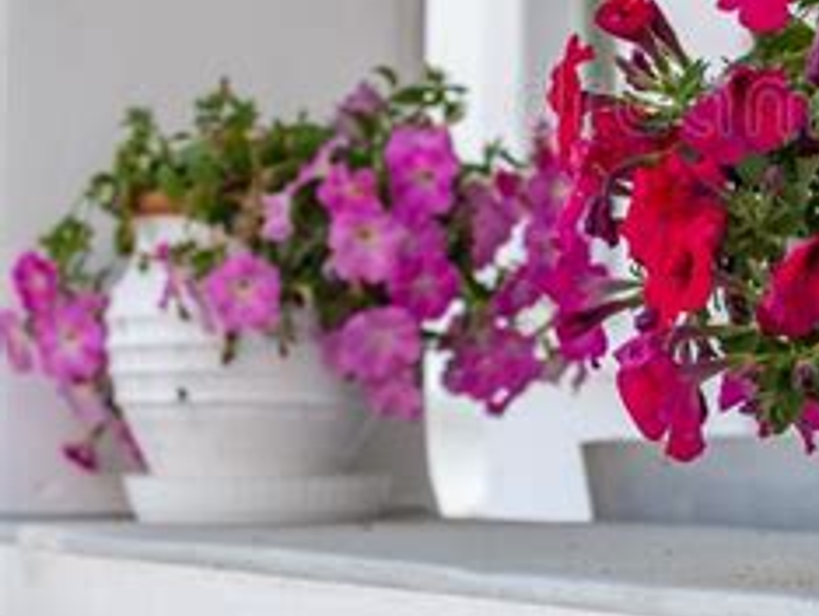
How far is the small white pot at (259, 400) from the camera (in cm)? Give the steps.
Endpoints: (123, 480), (391, 481)
Physical size ≈ 23.4 cm
Size in the image = √((391 − 123)² + (481 − 480)²) = 268 px
Focal length ≈ 4830 px
Distance from the camera = focal length × physical size ÷ size in the image = 4830 × 23.4 ÷ 268 = 421.7 cm
